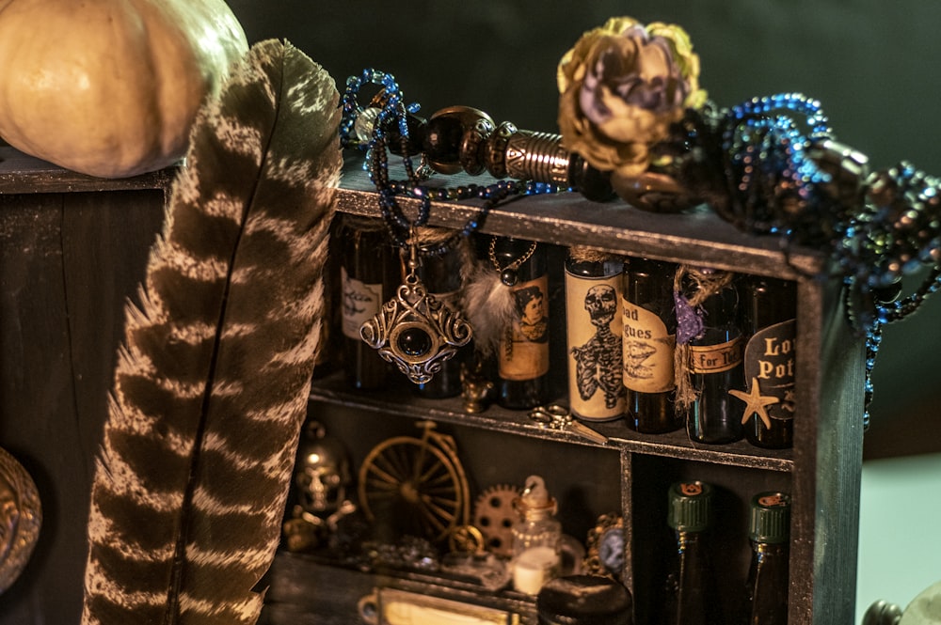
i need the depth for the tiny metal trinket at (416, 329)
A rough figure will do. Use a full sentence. Measured from the camera, the tiny metal trinket at (416, 329) is 621 mm away.
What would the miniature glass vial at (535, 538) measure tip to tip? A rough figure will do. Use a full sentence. The object referred to as the miniature glass vial at (535, 538) is roughly 47 mm long.
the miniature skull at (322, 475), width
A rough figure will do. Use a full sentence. Measured across, the miniature skull at (322, 475) comes to 23 mm.
